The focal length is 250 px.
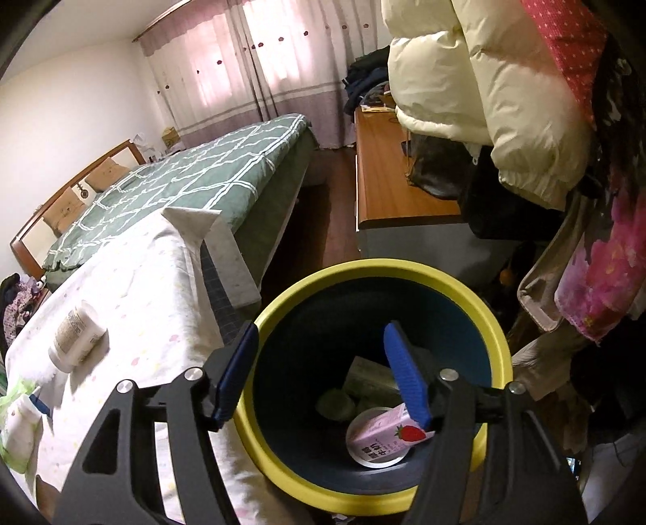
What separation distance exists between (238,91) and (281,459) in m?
3.231

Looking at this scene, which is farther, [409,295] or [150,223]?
[150,223]

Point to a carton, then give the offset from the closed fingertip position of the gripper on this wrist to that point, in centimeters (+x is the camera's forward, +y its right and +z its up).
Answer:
(388, 438), offset (11.7, 8.4, -18.2)

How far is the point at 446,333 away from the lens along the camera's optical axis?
23.3 cm

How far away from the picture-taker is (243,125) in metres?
2.594

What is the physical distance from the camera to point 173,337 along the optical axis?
17.8 centimetres

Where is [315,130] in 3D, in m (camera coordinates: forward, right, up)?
(2.526, -0.047, 1.517)

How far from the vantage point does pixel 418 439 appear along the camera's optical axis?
0.745ft

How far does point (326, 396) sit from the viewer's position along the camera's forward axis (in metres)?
0.344

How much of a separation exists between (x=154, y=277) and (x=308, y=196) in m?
1.942

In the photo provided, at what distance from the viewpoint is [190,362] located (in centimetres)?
16.2

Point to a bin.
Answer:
[323,489]

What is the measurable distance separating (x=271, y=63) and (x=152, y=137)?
1884mm

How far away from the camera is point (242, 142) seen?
1483mm

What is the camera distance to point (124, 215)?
1.137 meters

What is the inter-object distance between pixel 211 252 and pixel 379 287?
32.6 cm

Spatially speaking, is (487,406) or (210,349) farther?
(210,349)

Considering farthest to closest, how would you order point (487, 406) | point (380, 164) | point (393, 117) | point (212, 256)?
point (393, 117)
point (380, 164)
point (212, 256)
point (487, 406)

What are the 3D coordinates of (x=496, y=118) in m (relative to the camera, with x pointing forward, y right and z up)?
(0.137, 0.144, 0.119)
